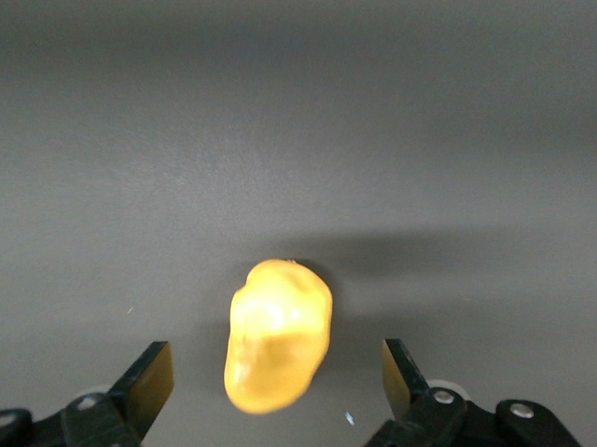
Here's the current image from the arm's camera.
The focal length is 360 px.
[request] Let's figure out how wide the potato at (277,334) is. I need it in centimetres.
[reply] 5.7 centimetres
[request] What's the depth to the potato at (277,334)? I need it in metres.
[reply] 0.199 metres
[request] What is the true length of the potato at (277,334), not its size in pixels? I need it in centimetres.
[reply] 8.8 centimetres
